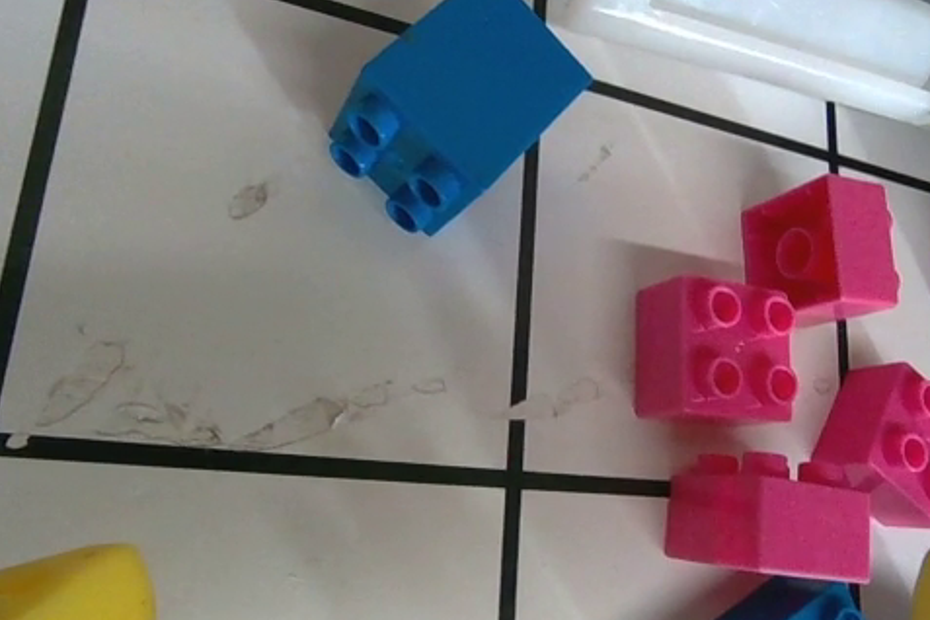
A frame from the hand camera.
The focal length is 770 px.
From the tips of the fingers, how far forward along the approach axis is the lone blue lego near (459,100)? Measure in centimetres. 7.8 cm
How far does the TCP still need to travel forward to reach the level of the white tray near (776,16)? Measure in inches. 4.8 in
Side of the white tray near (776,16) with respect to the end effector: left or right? right
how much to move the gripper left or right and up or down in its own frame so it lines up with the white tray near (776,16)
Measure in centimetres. right by 5.8 cm, then up by 5.3 cm
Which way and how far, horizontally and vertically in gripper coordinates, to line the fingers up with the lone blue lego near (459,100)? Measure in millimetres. left by 13 mm, then up by 42 mm
